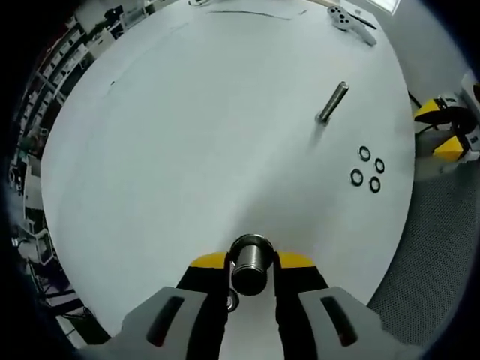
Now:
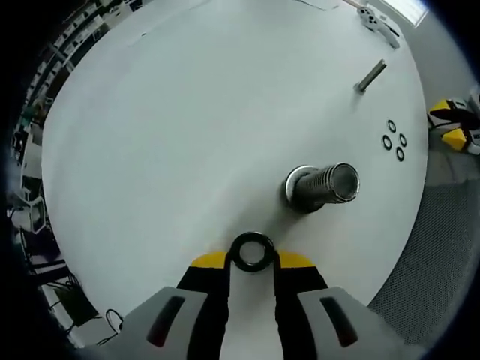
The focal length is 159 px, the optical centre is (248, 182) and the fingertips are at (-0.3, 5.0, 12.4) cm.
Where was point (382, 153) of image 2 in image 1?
[351, 190]
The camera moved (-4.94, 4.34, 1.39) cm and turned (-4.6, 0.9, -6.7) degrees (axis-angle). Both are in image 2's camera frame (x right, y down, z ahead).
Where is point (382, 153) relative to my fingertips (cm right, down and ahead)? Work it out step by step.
Same point in image 1: (351, 190)
Lens distortion: too large to triangulate
Depth by eye ≈ 13.3 cm
Right of the camera ≈ 15.4 cm
Down from the camera ≈ -3.3 cm
From the fingertips = (right, down, depth) - fingertips = (15.4, -3.3, 13.3) - (-0.3, 5.0, 12.4) = (15.7, -8.3, 0.9) cm
Between the fingers? no
